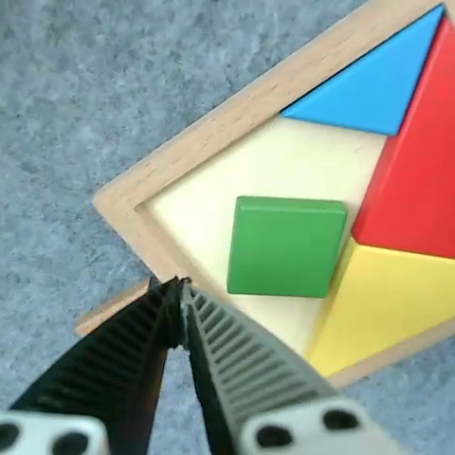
**Set the gripper width for the green square: how wide is it, in centimetres? Leave out the unit.**
3.7

**Report the point-to-point distance between the green square located at x=284, y=245 and the light blue triangle located at x=375, y=85. In centimetres, please. Leave out the unit.**
5.5

**Compare the square wooden tray with the yellow triangle located at x=404, y=295: which one is closer to the camera?**
square wooden tray

